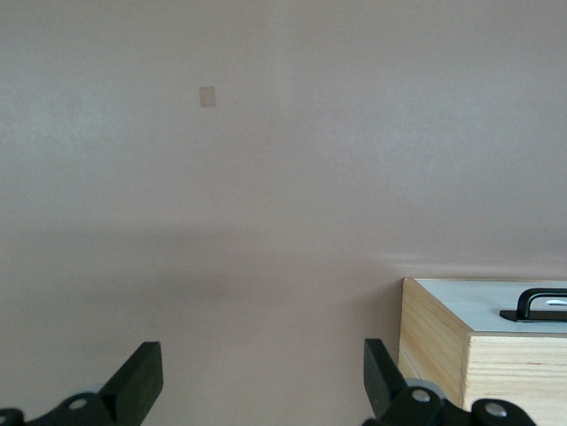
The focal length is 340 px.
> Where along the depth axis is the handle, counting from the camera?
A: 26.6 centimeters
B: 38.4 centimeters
B
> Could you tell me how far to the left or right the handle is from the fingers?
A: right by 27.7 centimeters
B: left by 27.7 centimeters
A
